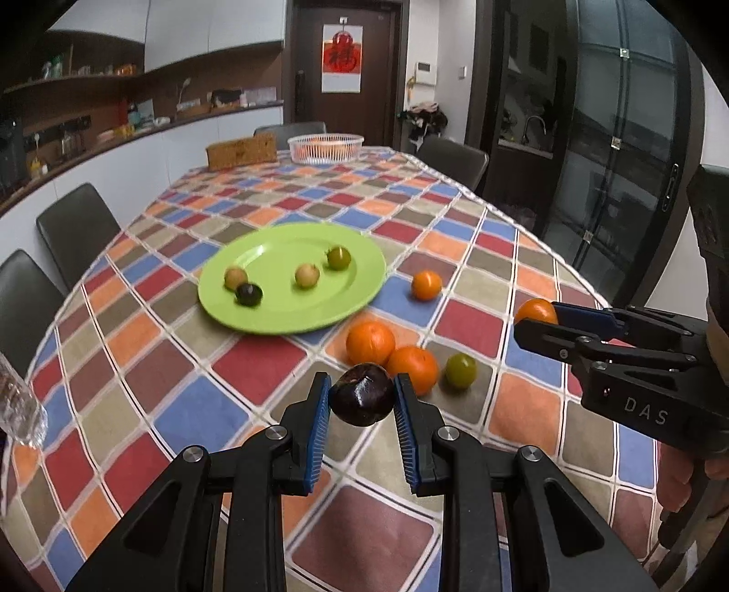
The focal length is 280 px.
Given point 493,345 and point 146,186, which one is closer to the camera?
point 493,345

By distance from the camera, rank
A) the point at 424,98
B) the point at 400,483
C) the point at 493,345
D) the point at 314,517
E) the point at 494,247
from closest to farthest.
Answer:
the point at 314,517
the point at 400,483
the point at 493,345
the point at 494,247
the point at 424,98

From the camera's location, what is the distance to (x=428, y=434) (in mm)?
75

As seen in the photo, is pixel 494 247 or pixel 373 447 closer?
pixel 373 447

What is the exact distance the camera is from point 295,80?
5.744 ft

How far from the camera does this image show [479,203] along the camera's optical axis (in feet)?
1.964

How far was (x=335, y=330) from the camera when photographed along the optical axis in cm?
26.3

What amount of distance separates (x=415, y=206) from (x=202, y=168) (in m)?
0.902

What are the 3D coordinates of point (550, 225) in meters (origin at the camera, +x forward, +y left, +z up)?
(1.264, -1.025, 0.401)

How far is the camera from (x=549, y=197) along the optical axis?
120.5 centimetres

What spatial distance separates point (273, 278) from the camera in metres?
0.317

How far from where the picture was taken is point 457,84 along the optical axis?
158.5 cm

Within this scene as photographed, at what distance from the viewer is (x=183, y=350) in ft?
0.754

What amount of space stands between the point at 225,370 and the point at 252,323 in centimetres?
4.9

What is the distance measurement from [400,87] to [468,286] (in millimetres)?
2315

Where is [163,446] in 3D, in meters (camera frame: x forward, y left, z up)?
(0.152, 0.156, -0.115)

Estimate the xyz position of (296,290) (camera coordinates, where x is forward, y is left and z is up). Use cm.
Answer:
(30.0, 7.4, 0.6)

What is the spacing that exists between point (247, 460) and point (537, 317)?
16.6 cm

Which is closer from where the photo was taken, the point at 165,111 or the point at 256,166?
the point at 256,166

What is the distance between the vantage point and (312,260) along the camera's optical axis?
350 mm

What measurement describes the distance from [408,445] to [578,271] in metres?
1.521

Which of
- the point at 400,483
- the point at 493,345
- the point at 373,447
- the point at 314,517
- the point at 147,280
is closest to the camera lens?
the point at 314,517

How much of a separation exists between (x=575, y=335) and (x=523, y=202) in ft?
8.310
